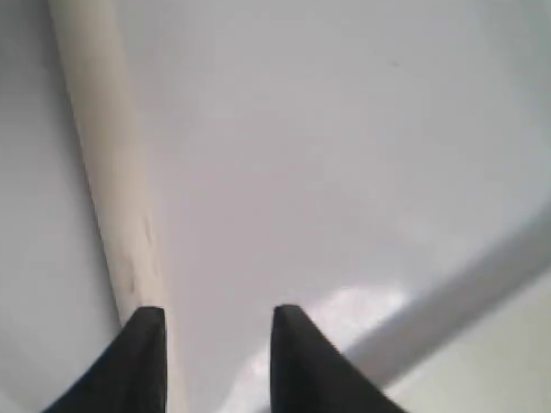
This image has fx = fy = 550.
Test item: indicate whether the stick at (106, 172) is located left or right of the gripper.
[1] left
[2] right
[1] left
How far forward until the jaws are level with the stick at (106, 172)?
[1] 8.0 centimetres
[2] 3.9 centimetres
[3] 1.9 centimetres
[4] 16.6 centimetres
[2] 3.9 centimetres
